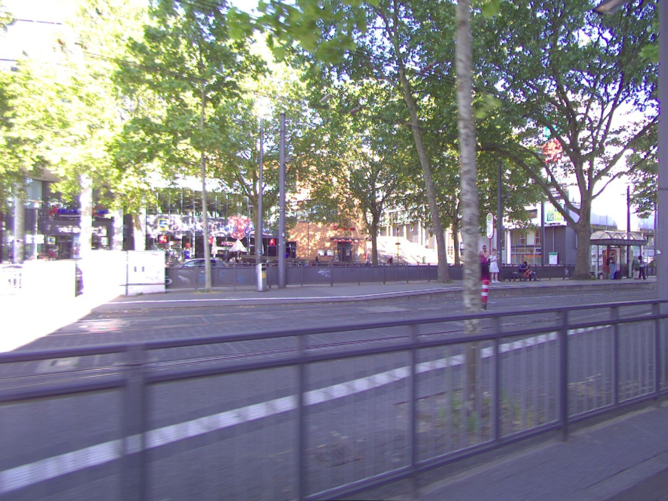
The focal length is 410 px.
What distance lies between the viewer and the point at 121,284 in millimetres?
14006

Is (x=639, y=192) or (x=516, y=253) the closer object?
(x=639, y=192)

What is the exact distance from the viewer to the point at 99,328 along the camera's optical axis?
8.28 metres

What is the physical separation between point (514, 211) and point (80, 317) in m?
41.5

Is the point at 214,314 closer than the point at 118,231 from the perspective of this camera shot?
Yes

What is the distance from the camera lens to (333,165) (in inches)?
1354

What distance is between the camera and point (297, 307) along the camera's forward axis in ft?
37.8

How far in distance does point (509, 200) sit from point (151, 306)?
36375 mm

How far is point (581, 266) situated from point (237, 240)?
143ft

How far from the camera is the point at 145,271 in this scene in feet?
46.9

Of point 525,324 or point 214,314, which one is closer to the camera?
point 525,324

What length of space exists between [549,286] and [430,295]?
22.5 feet

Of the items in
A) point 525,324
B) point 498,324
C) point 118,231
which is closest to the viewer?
point 525,324

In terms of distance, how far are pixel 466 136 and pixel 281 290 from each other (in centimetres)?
1225

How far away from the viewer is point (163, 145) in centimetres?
1431

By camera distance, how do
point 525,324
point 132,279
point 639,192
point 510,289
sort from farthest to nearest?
point 639,192 → point 510,289 → point 132,279 → point 525,324

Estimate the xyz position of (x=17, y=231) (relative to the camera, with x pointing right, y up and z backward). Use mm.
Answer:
(-33155, 1905, -45241)

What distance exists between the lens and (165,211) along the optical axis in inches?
2220

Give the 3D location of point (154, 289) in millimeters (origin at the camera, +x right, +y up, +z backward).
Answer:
(-6107, -1274, -14420)

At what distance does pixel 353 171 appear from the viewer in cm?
3419

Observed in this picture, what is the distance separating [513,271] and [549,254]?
147ft

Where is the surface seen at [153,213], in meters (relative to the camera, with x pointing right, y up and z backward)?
(-23.68, 4.58, -55.60)

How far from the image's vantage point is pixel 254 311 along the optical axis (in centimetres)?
1086
